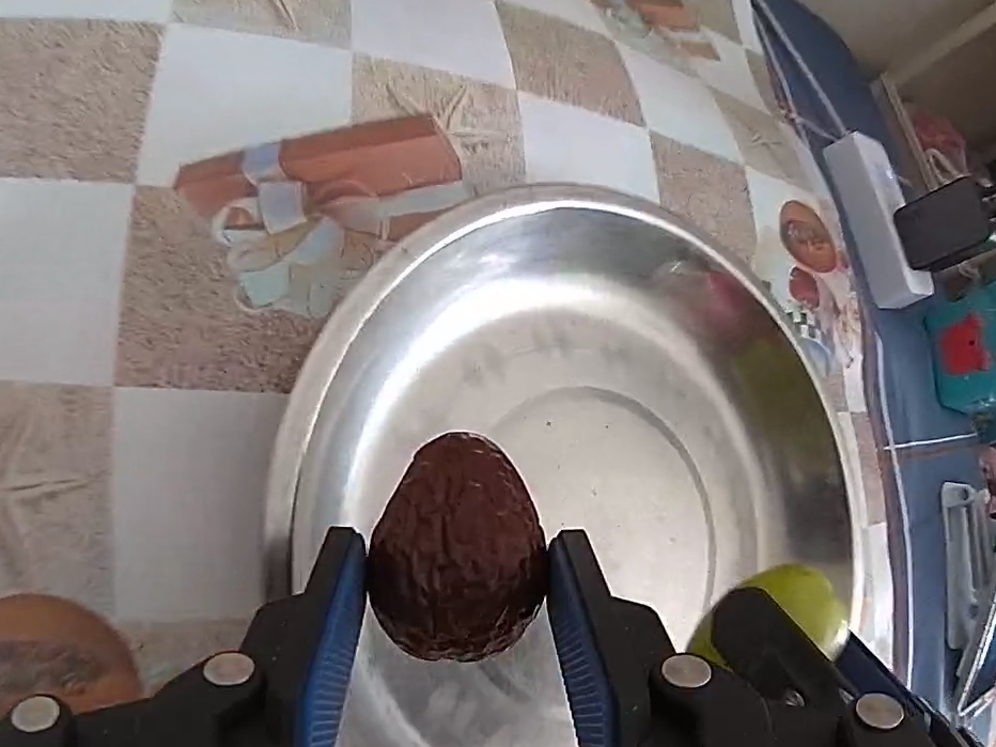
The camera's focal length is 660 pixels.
For the dark brown wrinkled avocado versus the steel bowl, closer to the camera is the dark brown wrinkled avocado.
The dark brown wrinkled avocado measures 33mm across.
Between the dark brown wrinkled avocado at column 456, row 546 and the steel bowl at column 652, row 284, the distance is 152mm.
